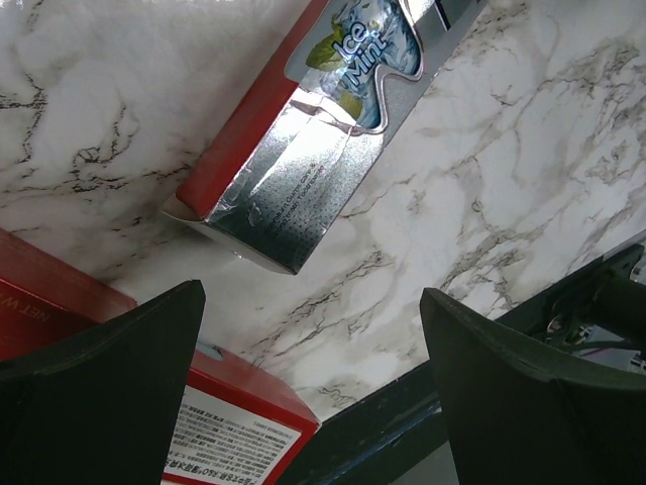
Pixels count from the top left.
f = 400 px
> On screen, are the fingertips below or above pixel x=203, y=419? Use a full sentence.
The fingertips appear above pixel x=203, y=419 in the image.
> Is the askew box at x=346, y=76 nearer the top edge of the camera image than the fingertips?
Yes.
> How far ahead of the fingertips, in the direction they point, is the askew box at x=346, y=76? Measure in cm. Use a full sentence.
Along the gripper's pointing direction, the askew box at x=346, y=76 lies ahead of the fingertips by 5.2 centimetres.
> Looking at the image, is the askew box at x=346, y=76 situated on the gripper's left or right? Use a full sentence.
To reach the askew box at x=346, y=76, the hand has to go right.
